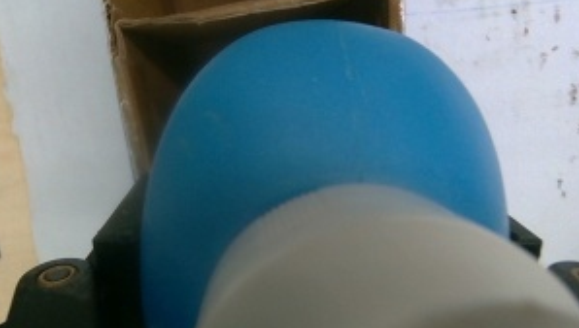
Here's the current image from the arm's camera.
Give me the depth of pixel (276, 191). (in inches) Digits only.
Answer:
3.1
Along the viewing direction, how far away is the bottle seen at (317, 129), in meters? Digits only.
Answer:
0.082
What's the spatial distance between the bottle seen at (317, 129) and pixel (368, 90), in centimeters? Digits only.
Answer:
1.4
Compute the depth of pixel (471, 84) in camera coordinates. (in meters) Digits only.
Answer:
0.314
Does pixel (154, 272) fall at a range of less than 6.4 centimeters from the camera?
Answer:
Nope.
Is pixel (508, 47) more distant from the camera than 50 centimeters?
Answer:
Nope.
